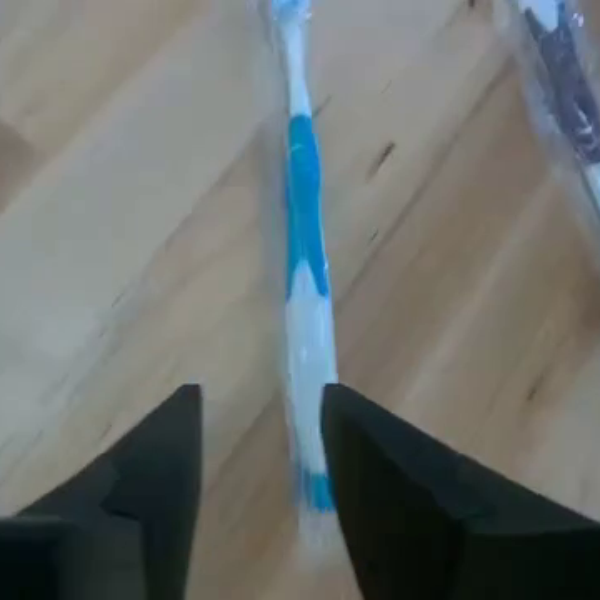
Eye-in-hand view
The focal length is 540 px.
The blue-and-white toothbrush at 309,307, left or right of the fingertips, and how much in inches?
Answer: right: 0.6 inches
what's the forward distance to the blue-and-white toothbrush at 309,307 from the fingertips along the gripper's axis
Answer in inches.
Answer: about 2.3 inches
